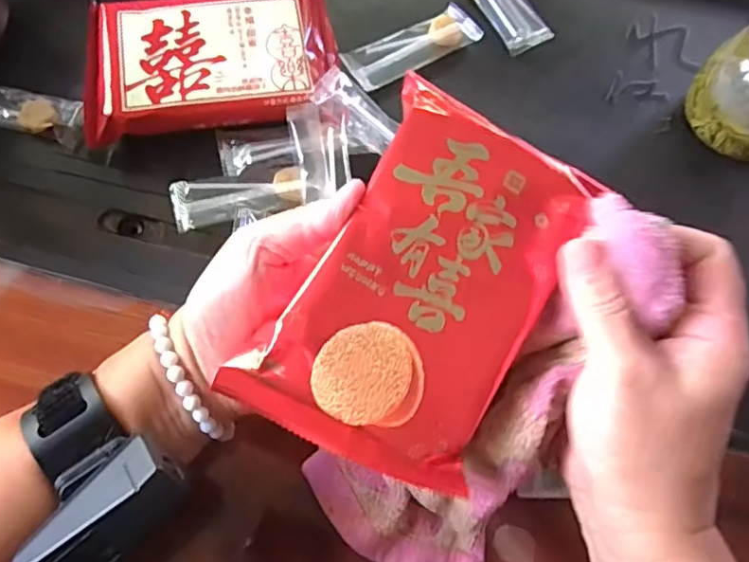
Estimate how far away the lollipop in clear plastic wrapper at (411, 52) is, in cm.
45.2
